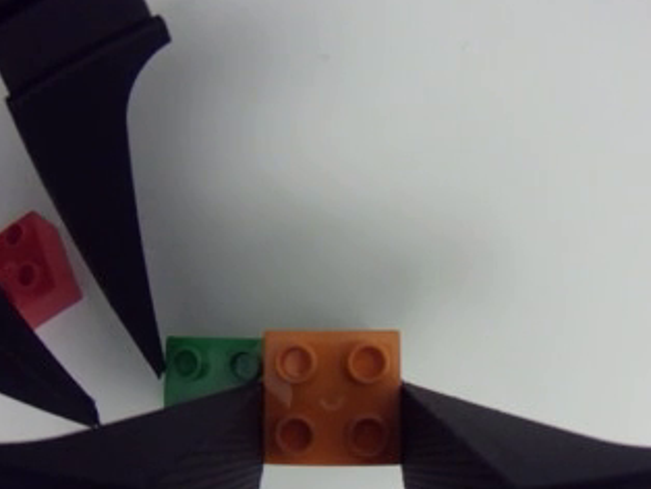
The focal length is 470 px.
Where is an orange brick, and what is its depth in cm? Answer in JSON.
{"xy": [332, 403], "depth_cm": 10.5}
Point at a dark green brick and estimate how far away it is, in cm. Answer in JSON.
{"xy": [214, 361], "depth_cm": 12.5}
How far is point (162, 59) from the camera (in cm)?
17.5
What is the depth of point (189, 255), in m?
0.155
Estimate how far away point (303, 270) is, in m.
0.156
